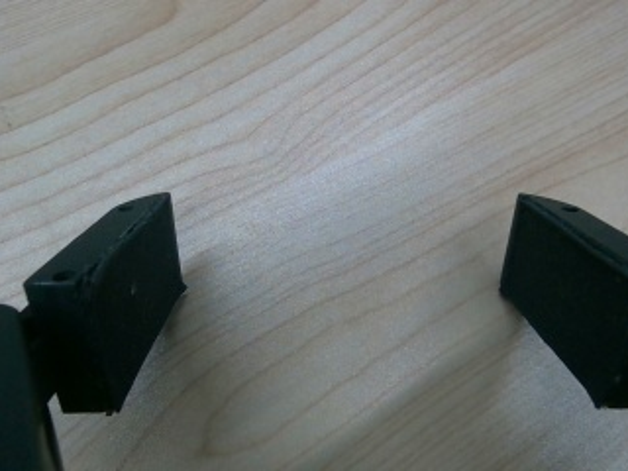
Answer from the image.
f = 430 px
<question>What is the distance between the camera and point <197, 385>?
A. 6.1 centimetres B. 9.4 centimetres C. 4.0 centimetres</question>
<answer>B.</answer>
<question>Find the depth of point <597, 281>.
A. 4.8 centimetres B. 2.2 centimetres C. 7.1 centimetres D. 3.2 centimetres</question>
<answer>C.</answer>
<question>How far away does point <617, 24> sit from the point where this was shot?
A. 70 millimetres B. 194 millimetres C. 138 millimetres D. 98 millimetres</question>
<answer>C.</answer>
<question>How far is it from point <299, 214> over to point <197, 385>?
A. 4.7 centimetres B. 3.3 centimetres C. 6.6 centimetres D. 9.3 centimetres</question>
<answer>A.</answer>
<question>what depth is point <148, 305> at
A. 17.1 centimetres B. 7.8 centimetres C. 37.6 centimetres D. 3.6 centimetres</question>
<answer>B.</answer>
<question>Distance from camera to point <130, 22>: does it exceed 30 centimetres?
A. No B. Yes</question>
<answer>A.</answer>
